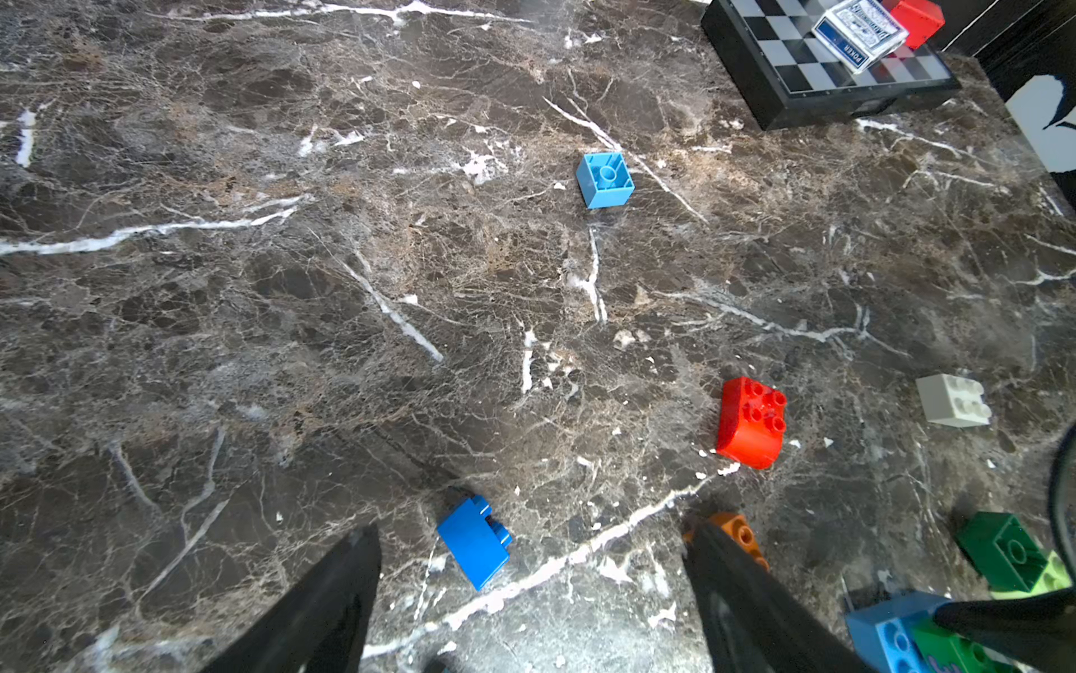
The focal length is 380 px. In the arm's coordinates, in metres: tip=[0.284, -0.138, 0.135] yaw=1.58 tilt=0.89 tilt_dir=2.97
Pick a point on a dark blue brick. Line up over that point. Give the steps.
Dark blue brick: pixel (474, 542)
Going straight down, the gripper lands at: (486, 520)
Error right in the picture ~ -0.005 m
Error up in the picture ~ -0.008 m
Picture right, in the arm's axes = (cos(yaw), sin(yaw)) = (cos(1.58), sin(1.58)) = (-0.009, 1.000)
Picture up, in the arm's axes = (-sin(yaw), cos(yaw)) = (-1.000, -0.009)
Move = error right * picture right + error up * picture up = -0.005 * (-0.009, 1.000) + (-0.008) * (-1.000, -0.009) = (0.008, -0.005) m
Goal = tip + move = (0.284, -0.138) + (0.008, -0.005) = (0.292, -0.143) m
Distance to move = sqrt(0.008**2 + (-0.005)**2) = 0.009 m
Already lined up (within 0.02 m)? 0.009 < 0.02, so yes
